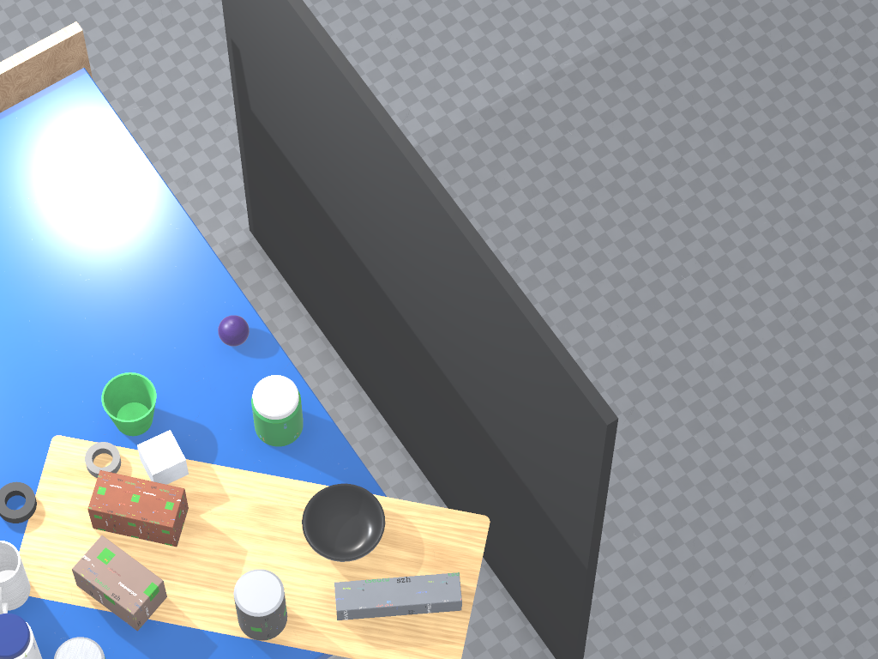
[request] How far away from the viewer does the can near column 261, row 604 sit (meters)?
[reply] 4.07 metres
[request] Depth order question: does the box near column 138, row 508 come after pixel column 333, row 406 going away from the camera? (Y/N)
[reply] N
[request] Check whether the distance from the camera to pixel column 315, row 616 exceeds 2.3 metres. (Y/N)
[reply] Y
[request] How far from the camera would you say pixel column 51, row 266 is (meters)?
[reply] 4.44 metres
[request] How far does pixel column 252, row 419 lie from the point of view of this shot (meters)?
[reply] 4.32 metres
